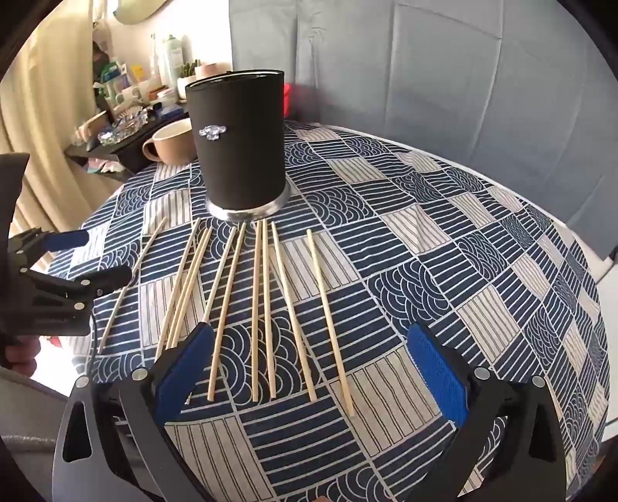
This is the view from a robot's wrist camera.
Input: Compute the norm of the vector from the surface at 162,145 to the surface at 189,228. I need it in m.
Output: roughly 0.189 m
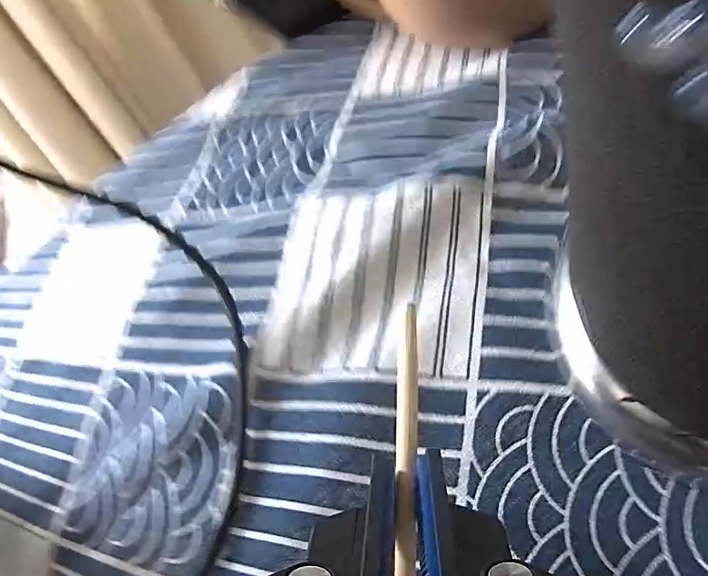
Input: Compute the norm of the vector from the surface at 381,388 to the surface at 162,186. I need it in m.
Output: roughly 0.167 m
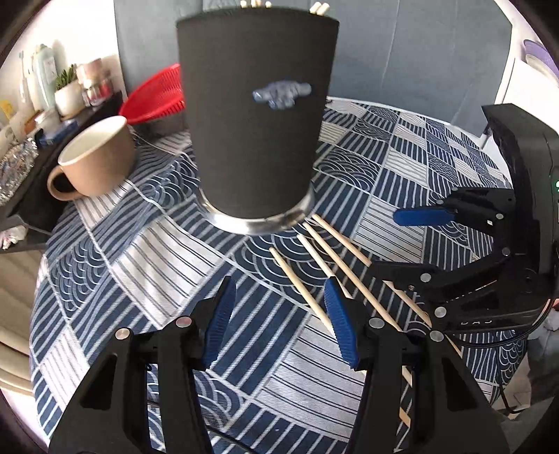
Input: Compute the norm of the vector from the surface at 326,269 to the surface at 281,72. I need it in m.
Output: roughly 0.135 m
